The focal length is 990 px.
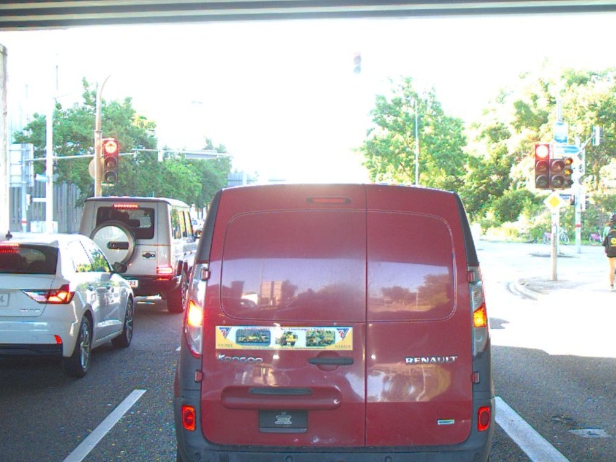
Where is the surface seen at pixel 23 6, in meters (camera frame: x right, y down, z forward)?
(-5.03, -3.79, 17.72)

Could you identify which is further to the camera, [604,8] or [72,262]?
[604,8]

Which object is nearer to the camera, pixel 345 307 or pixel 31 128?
pixel 345 307

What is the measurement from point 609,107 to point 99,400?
2532 inches

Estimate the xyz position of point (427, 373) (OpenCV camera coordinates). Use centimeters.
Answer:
(61, 70, 507)

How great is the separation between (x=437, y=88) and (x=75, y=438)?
66.1 meters

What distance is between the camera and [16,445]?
6936 mm

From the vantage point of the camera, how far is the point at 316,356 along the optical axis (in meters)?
5.03

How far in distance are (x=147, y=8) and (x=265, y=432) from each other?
14599 mm

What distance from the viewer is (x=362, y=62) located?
26242mm

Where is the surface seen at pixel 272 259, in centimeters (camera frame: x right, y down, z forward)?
(-18, 14, 509)

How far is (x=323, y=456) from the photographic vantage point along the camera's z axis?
4994mm

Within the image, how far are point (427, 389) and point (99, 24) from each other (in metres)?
16.0

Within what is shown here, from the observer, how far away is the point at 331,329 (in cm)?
505

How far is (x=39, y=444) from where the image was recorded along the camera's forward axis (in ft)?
23.3

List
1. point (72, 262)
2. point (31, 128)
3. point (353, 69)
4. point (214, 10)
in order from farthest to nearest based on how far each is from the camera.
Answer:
point (31, 128), point (353, 69), point (214, 10), point (72, 262)

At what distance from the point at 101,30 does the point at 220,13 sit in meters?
2.83

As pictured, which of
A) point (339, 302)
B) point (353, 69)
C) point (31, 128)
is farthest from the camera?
point (31, 128)

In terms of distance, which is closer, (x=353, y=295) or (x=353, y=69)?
(x=353, y=295)

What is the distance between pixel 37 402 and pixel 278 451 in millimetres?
4476

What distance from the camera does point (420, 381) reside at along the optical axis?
16.6 ft

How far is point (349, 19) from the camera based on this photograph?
62.0ft

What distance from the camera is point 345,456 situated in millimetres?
4871
